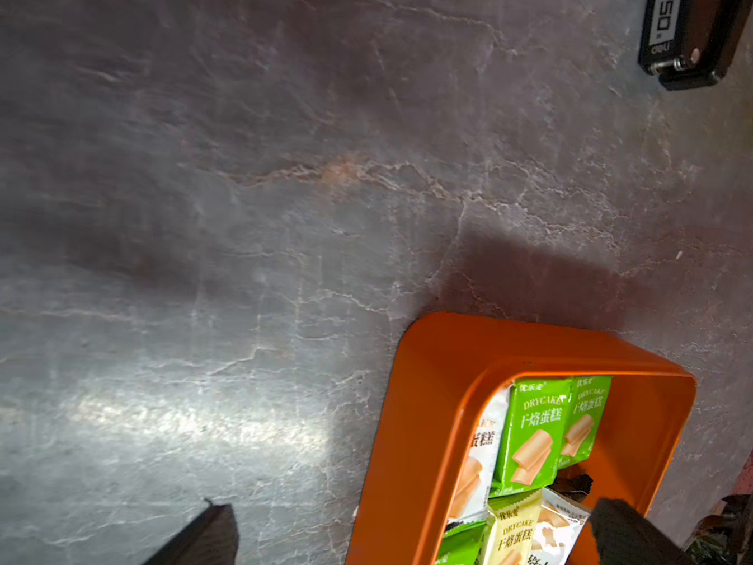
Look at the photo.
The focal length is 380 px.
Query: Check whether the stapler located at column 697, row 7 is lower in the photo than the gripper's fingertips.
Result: No.
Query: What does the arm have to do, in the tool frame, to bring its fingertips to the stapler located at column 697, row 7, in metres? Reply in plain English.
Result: The hand-frame displacement from the fingertips to the stapler located at column 697, row 7 is 0.135 metres to the right, 0.127 metres up and 0.160 metres forward.
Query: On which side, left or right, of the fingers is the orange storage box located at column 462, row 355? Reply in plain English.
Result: To reach the orange storage box located at column 462, row 355, the hand has to go right.
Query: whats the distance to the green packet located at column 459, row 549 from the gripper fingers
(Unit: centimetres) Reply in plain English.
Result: The separation between the fingertips and the green packet located at column 459, row 549 measures 13.4 centimetres.
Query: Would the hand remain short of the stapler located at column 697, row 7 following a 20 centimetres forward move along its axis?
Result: no
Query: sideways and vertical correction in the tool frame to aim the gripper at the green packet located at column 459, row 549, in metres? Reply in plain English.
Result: Aligning the claw with the green packet located at column 459, row 549 in the gripper's frame takes 0.024 metres to the right and 0.115 metres down.
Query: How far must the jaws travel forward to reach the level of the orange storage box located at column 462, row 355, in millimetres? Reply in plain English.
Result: The along-axis distance from the fingertips to the orange storage box located at column 462, row 355 works out to 70 millimetres.
